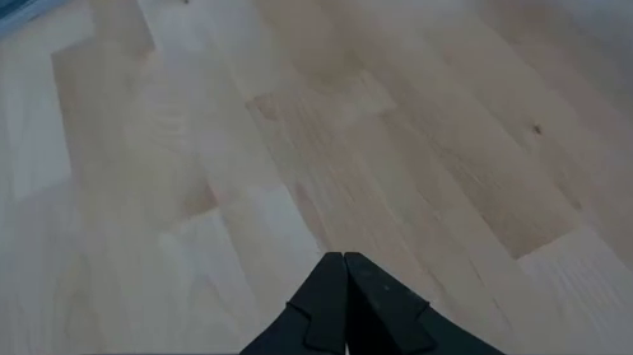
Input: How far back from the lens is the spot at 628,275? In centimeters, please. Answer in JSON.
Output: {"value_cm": 20.2}
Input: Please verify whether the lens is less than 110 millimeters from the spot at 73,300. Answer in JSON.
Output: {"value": false}
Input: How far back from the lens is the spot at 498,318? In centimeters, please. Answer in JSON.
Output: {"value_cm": 19.9}
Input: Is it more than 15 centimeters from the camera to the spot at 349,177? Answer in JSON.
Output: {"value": true}
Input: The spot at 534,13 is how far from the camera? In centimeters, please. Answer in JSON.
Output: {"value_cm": 29.5}
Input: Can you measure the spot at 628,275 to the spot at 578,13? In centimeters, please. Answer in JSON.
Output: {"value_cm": 18.4}
